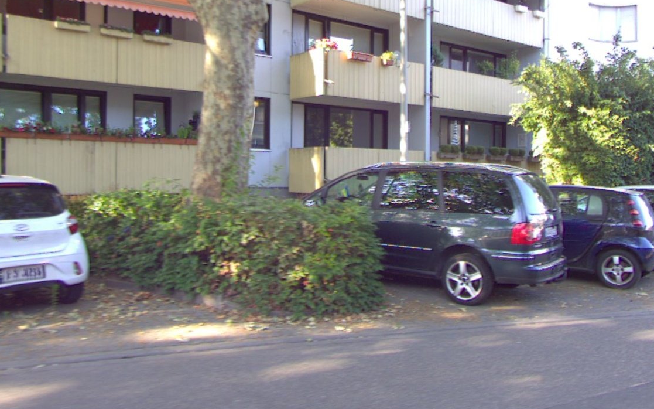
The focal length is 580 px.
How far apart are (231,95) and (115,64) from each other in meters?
8.10

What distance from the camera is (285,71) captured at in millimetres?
17759

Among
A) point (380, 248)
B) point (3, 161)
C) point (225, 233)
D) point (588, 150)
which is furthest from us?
point (588, 150)

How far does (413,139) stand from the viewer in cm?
1956

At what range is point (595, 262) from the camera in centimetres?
912

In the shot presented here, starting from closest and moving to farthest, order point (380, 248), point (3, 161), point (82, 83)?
point (380, 248), point (3, 161), point (82, 83)

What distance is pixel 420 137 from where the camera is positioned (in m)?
19.3

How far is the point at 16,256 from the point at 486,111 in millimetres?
18277

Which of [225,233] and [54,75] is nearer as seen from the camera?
[225,233]

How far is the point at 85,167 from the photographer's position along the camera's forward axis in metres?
14.1

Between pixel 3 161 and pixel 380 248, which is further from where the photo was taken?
pixel 3 161

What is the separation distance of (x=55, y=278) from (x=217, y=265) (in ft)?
5.98

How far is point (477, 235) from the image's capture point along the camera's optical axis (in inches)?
290

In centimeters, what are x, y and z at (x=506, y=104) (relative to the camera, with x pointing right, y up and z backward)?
(676, 367, -2215)

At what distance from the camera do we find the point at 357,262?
22.6 ft

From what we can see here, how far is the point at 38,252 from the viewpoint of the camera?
6.15m

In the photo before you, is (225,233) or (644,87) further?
(644,87)

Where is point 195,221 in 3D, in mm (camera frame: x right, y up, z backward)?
(-1656, -196, -7165)

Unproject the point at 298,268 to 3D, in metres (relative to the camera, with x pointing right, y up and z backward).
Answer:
(-0.35, -0.72, -6.84)

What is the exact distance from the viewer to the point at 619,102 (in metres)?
17.0

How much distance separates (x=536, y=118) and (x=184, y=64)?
34.8 ft

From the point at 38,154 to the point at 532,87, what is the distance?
14906mm

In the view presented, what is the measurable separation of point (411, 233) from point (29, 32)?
10.6 metres
